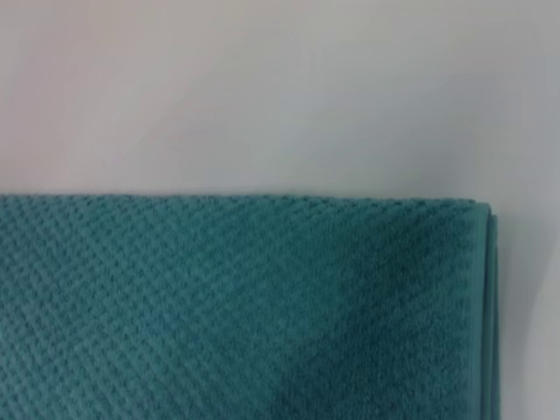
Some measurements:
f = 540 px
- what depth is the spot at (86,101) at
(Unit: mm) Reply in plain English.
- Roughly 325mm from the viewpoint.
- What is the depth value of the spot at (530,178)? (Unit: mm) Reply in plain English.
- The camera is 276mm from the spot at (530,178).
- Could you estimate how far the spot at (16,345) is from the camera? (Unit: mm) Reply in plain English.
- 297mm or so.
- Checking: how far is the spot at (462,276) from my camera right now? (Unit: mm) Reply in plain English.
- I'd say 265mm.
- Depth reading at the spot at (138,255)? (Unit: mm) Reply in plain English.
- I'd say 294mm.
